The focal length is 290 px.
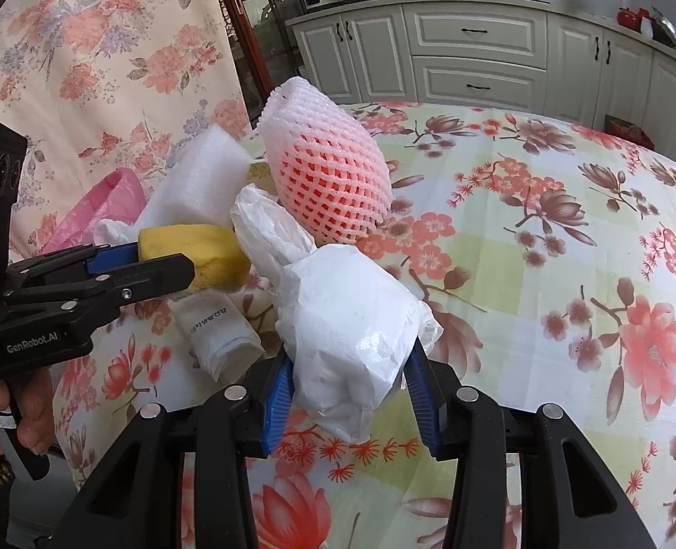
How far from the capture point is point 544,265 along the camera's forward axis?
0.161 metres

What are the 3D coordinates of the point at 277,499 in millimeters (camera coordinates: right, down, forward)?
(-35, 123, 122)

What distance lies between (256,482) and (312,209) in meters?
0.173

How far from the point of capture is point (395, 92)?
1.480m

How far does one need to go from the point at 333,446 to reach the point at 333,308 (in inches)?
3.56

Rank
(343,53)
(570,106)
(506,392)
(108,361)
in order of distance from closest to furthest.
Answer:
(506,392), (108,361), (570,106), (343,53)

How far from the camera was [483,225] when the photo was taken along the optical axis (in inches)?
7.64

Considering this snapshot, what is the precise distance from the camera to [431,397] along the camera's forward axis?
75 millimetres

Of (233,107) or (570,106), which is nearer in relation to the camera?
(233,107)

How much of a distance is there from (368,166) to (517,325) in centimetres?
13.4

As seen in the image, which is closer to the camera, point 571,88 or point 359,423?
point 359,423

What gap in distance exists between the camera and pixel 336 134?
6.09 inches

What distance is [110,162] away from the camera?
41.6 centimetres

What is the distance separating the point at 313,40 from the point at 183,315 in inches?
76.28

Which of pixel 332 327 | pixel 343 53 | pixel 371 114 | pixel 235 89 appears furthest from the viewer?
pixel 343 53

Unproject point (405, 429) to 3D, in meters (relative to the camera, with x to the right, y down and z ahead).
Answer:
(0.033, 0.080, 0.131)

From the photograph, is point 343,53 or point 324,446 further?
point 343,53

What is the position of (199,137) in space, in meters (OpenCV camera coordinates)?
(-0.120, -0.116, 0.209)

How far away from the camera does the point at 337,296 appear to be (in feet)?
0.319

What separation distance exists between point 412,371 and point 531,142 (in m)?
0.294

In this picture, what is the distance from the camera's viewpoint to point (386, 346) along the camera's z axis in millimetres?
92

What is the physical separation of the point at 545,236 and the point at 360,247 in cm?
14.2

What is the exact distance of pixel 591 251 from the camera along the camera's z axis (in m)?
0.153
